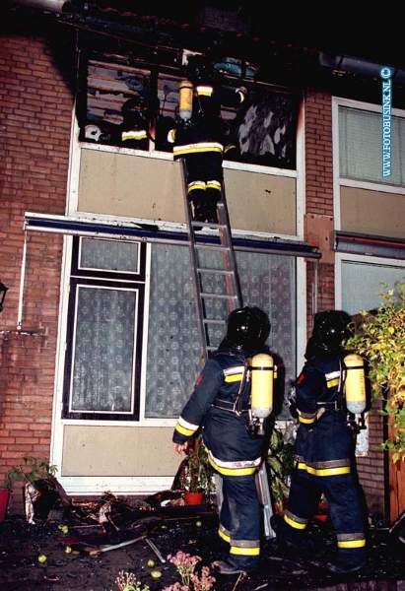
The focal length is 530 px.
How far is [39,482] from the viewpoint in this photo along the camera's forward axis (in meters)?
5.44

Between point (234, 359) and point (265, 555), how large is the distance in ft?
5.56

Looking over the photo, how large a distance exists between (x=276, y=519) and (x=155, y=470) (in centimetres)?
189

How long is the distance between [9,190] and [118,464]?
3441mm

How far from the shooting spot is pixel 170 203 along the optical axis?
6.82 metres

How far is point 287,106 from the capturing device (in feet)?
25.0

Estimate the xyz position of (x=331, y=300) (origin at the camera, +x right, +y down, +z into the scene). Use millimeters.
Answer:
(1738, 73, 7113)

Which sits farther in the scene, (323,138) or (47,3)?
(323,138)

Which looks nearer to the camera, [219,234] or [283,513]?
[283,513]

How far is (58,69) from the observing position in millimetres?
6617

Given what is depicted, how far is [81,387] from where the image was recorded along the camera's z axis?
6.12 m

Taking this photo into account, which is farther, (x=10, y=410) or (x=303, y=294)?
(x=303, y=294)

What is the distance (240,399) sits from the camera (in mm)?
3939

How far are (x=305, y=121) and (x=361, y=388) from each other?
4.73 m

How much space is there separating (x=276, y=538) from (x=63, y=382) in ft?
9.44

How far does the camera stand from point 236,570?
3736 millimetres

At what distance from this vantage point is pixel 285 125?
24.8 ft

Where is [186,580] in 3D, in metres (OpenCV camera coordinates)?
(-0.10, 1.90, 3.51)

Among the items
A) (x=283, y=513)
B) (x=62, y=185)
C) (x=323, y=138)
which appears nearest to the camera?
(x=283, y=513)

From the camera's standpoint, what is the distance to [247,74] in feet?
24.4

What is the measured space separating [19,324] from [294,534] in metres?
3.64

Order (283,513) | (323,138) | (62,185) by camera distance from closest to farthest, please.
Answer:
(283,513) → (62,185) → (323,138)

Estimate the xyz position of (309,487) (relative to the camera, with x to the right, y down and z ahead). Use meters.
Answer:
(0.88, 1.57, 4.32)
